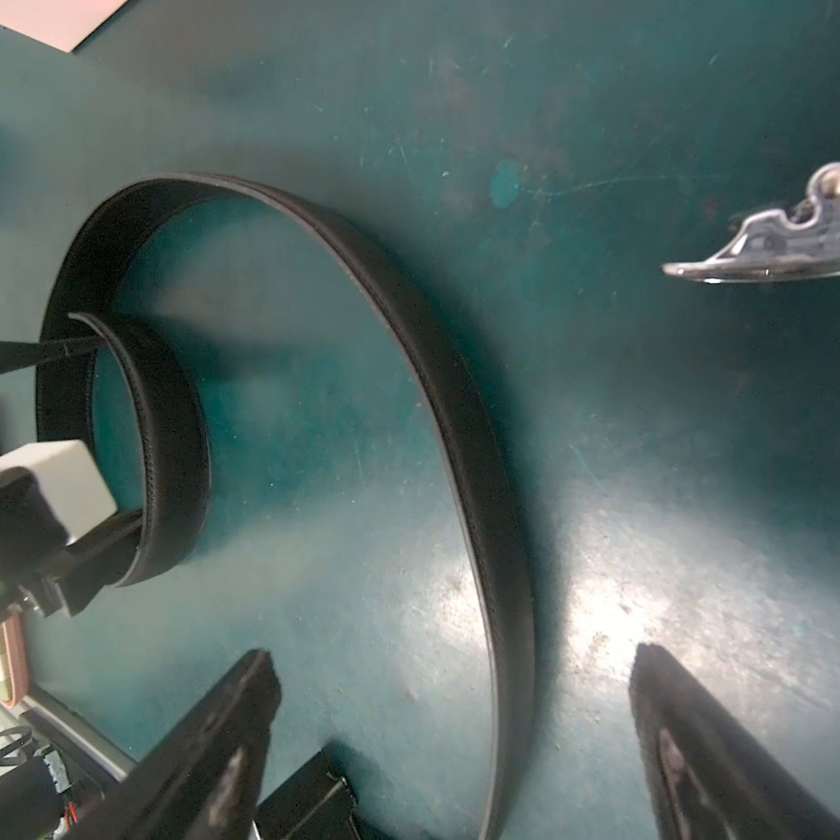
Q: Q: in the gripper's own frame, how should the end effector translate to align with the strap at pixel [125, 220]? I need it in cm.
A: Lining the jaws up with the strap at pixel [125, 220] requires a translation of 18.6 cm to the left and 5.9 cm up.
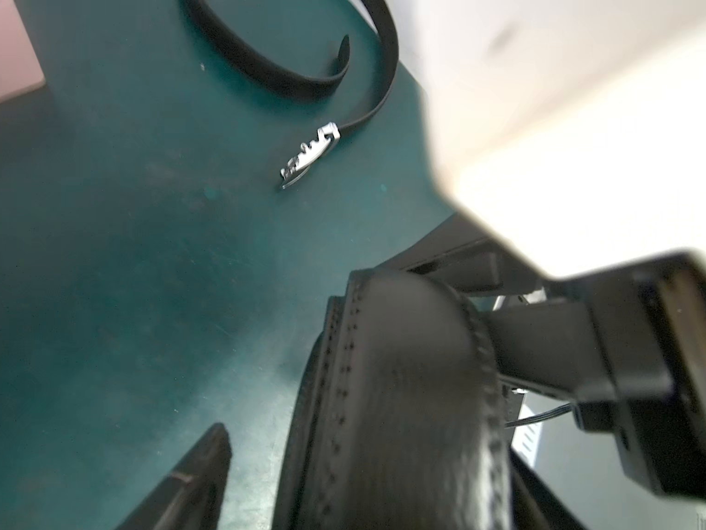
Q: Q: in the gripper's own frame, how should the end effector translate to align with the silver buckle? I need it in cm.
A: Lining the jaws up with the silver buckle requires a translation of 2.1 cm to the left and 4.9 cm up.
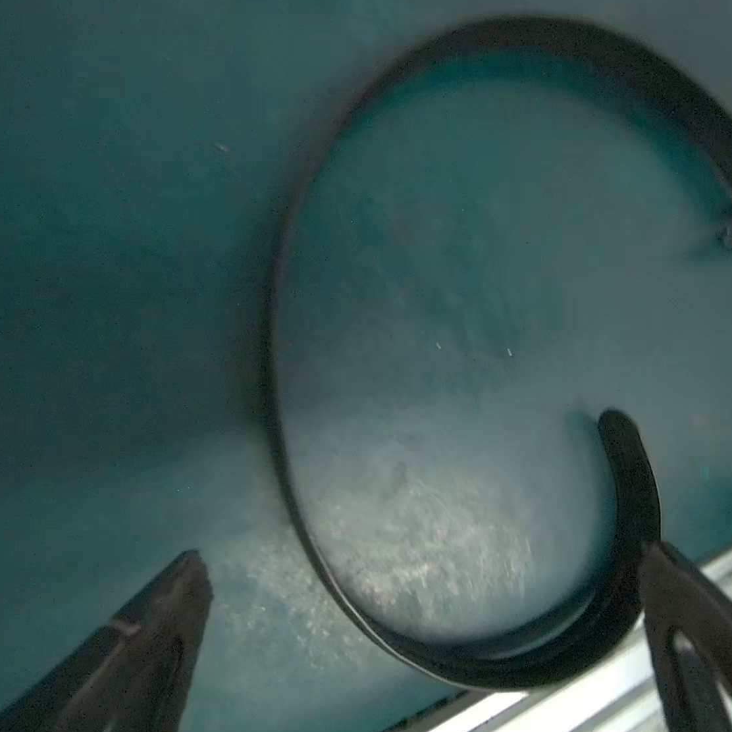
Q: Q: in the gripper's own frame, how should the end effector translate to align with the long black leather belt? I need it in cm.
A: Lining the jaws up with the long black leather belt requires a translation of 8.1 cm to the right and 18.2 cm down.
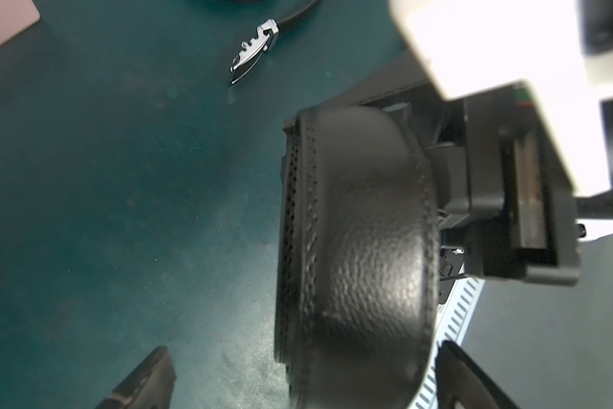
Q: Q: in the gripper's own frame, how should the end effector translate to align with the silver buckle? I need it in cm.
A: Lining the jaws up with the silver buckle requires a translation of 4.2 cm to the left and 8.2 cm up.
